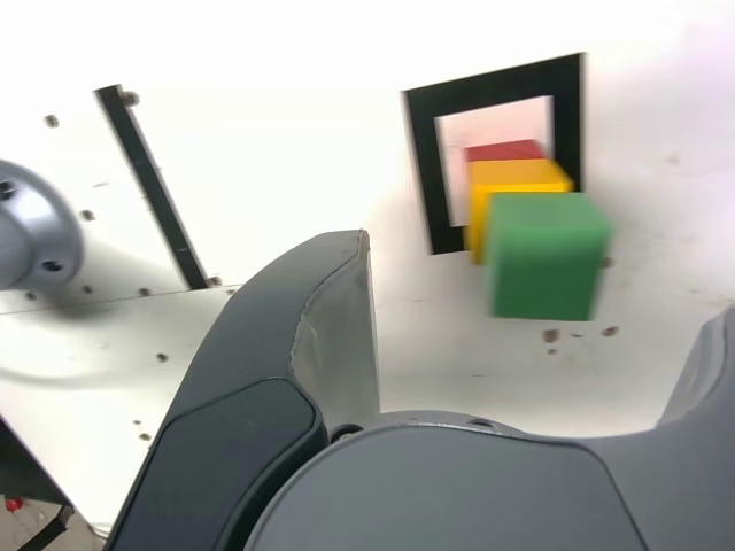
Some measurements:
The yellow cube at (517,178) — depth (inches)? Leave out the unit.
8
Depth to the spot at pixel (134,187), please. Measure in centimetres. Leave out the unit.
31
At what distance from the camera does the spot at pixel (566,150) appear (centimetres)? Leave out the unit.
26
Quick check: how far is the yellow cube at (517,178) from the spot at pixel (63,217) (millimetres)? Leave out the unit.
312
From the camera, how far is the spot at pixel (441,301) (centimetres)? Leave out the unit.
32
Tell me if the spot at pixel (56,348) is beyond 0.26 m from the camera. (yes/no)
yes
